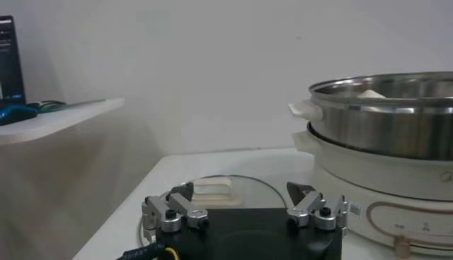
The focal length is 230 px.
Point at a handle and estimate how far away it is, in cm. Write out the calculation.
Location: (304, 109)
Edges: (290, 110), (322, 110)
Apparent span = 322 − 290 = 32 px
Physical span ≈ 5.0 cm
Distance from the camera = focal length × physical span / apparent span = 230 × 5.0 / 32 = 35.9 cm
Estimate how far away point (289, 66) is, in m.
0.67
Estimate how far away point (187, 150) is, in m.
0.76
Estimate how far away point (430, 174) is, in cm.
26.8
